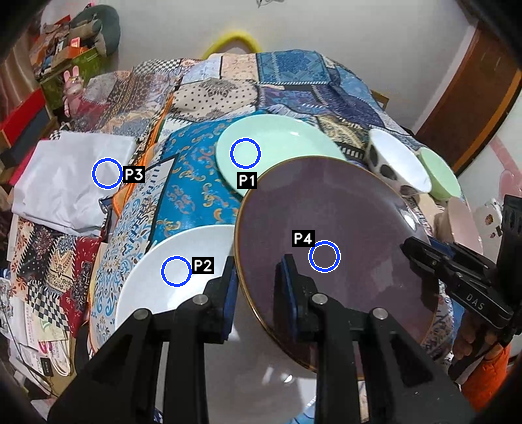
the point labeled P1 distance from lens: 255 millimetres.
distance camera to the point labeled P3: 353 millimetres.
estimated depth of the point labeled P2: 155 millimetres.
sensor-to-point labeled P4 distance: 139 millimetres.
